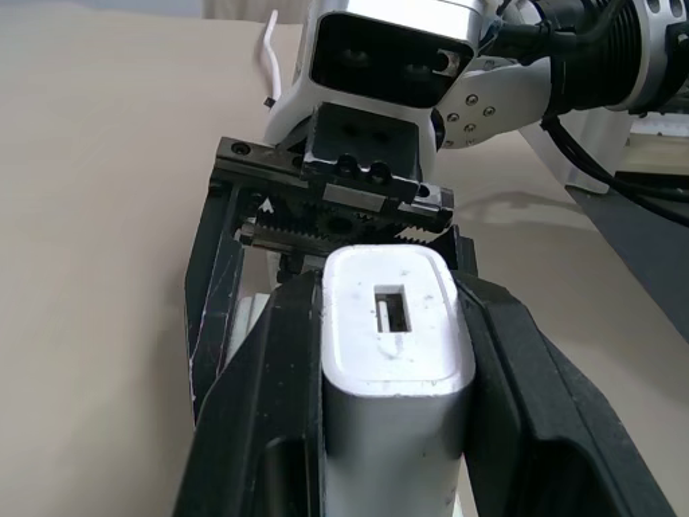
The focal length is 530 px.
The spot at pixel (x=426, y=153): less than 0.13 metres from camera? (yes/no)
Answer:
No.
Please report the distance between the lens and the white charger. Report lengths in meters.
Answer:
0.079 metres.
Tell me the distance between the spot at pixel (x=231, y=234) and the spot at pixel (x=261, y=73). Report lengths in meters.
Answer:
0.324 metres.
